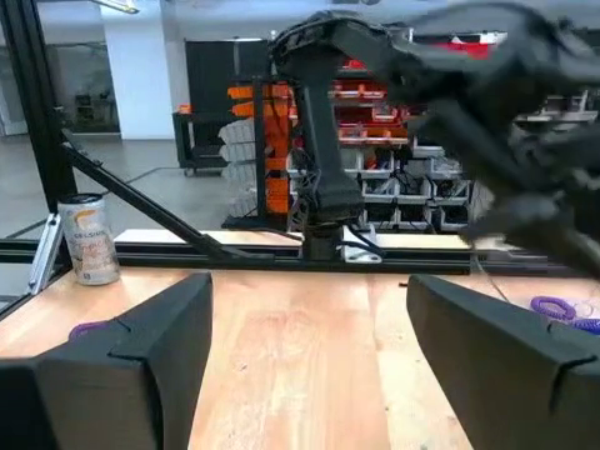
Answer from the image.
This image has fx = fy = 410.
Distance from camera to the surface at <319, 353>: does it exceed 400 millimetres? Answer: Yes
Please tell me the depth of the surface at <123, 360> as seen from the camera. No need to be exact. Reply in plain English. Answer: 62 millimetres or so.
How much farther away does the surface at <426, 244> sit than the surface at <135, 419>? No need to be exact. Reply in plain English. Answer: It's 735 millimetres deeper.
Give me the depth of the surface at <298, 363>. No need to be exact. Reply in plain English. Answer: It's roughly 509 millimetres from the lens.
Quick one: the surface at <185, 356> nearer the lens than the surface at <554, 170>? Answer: Yes
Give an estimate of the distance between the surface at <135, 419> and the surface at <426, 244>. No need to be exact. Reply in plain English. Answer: It comes to 775 millimetres.
